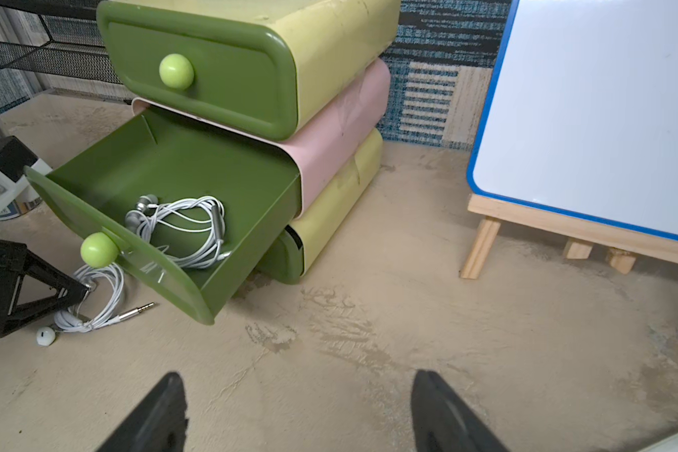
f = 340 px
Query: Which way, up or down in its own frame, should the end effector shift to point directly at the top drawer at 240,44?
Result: up
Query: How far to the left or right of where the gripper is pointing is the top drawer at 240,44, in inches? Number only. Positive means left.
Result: 1.6
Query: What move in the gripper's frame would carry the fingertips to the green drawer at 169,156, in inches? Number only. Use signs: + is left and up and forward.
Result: 5.8, -1.6, 11.4
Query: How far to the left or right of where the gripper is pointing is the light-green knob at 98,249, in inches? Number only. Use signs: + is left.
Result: 5.6
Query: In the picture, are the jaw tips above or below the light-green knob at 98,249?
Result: Below
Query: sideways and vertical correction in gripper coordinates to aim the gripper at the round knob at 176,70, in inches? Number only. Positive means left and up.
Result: 3.7, 2.2
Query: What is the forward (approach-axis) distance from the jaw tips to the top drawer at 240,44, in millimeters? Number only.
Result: 175
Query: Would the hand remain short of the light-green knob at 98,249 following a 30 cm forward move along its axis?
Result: No
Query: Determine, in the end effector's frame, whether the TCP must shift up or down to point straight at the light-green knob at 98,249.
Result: down
